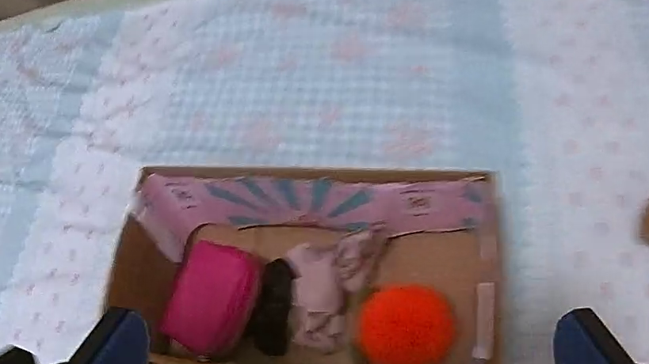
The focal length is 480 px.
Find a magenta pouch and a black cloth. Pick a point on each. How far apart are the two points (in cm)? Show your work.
Magenta pouch: at (208, 297), depth: about 39.1 cm
Black cloth: at (274, 309), depth: about 39.7 cm
Offset in the image plane: about 5.7 cm
Depth offset = 39.7 - 39.1 = 0.6 cm
Total distance = sqrt(offset in the image plane^2 + depth offset^2) = sqrt(5.7^2 + 0.6^2) = 5.7 cm
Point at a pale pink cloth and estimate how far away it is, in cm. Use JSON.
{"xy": [330, 279], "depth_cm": 39.4}
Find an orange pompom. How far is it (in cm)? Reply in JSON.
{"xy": [407, 327], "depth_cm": 34.1}
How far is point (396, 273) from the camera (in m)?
0.414
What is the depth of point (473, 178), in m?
0.350
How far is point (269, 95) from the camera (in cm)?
54.9
